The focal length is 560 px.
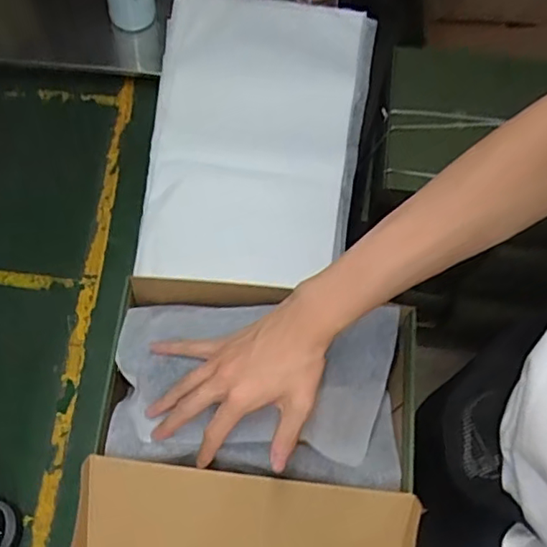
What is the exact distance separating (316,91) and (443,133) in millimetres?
257

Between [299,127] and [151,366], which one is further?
[299,127]

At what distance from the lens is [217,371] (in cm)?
48.9

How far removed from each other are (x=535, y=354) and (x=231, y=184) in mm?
575

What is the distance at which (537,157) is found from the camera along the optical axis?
449 mm

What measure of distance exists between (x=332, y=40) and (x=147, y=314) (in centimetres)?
68.2

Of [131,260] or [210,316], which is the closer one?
[210,316]

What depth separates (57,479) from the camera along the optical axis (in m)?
0.730

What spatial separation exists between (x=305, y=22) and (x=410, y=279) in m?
0.761

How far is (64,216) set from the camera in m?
1.102

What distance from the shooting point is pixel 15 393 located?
86.5 centimetres

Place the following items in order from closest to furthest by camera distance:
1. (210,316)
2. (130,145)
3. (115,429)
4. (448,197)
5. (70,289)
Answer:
1. (448,197)
2. (115,429)
3. (210,316)
4. (70,289)
5. (130,145)

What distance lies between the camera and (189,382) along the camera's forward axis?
1.701ft

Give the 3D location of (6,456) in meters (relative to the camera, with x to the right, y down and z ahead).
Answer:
(-0.434, 0.295, 0.832)

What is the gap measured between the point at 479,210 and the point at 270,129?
1.975ft

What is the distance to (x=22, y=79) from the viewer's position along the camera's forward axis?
1058mm

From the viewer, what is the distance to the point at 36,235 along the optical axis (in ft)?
3.547

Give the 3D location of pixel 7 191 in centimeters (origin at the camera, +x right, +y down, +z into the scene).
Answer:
(-50.0, -14.6, 105.8)

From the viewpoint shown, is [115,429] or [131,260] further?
[131,260]

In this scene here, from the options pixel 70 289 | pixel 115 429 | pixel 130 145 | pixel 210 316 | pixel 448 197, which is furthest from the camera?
pixel 130 145

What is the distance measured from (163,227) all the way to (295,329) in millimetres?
511

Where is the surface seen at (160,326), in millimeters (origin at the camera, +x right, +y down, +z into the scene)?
(-123, 60, 592)

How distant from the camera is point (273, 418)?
0.496 m
